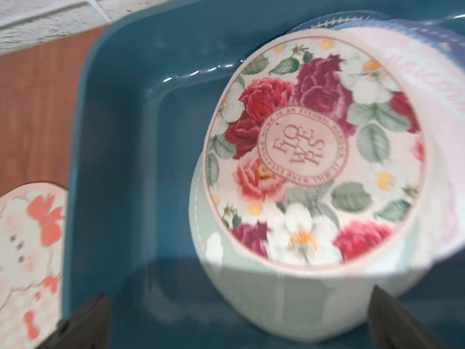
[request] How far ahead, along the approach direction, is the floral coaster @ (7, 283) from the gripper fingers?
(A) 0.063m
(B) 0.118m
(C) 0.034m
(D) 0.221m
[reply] (B) 0.118m
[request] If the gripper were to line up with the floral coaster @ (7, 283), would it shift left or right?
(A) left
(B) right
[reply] (A) left
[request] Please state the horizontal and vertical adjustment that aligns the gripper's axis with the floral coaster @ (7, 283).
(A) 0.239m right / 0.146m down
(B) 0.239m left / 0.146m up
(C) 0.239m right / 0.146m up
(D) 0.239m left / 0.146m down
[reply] (D) 0.239m left / 0.146m down
